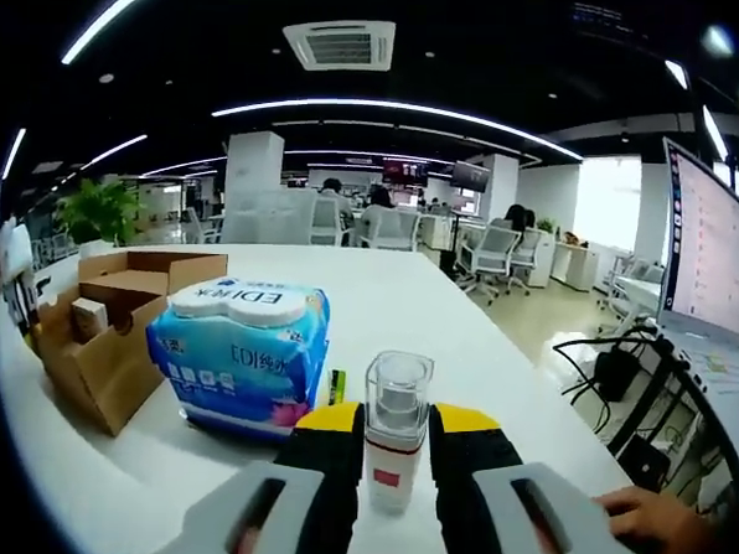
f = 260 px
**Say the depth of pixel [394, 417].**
3.9 inches

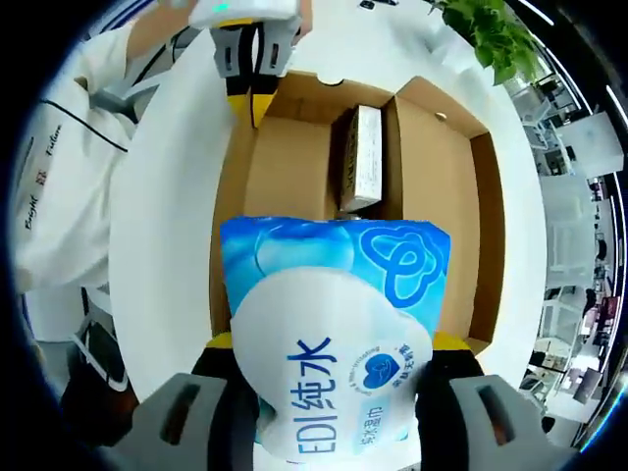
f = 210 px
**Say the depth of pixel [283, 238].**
2.8 inches

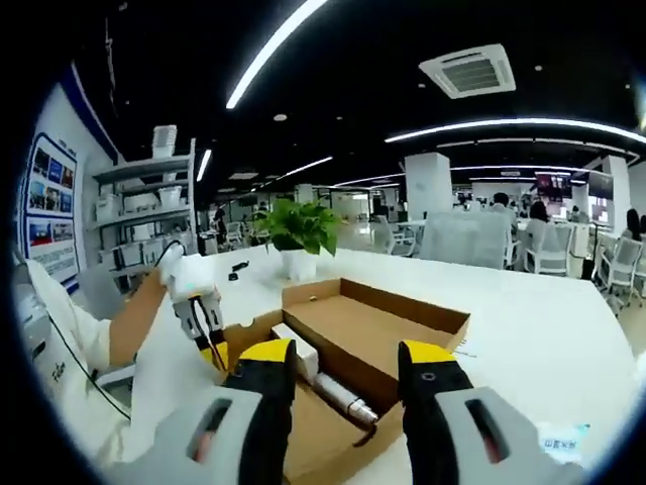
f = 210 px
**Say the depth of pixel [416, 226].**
142.8 inches

